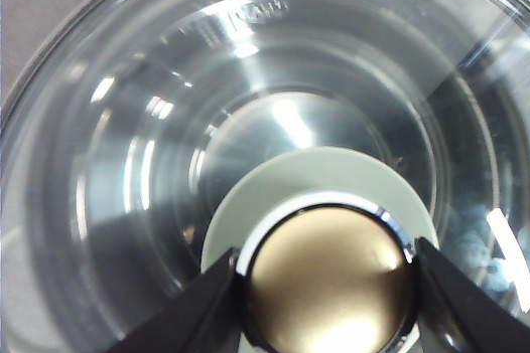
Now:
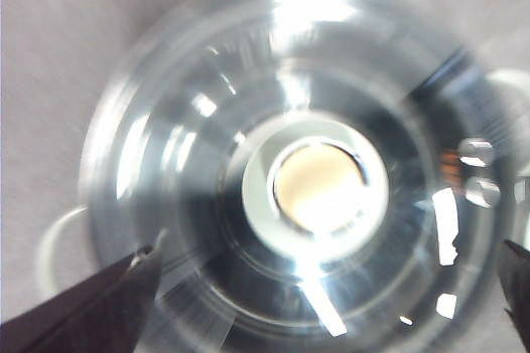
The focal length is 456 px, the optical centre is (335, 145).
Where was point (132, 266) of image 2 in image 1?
on the gripper
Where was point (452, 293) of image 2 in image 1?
hidden
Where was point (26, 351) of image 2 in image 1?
on the gripper
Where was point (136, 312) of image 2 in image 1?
on the gripper
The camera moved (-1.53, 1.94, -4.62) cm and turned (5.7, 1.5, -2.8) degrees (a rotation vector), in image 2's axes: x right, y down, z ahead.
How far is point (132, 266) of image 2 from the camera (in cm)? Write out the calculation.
In image 1: it moves with the camera, so can't triangulate
Depth ≈ 9.4 cm
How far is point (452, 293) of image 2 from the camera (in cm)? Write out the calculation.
In image 1: hidden, so can't triangulate
Depth ≈ 27.1 cm
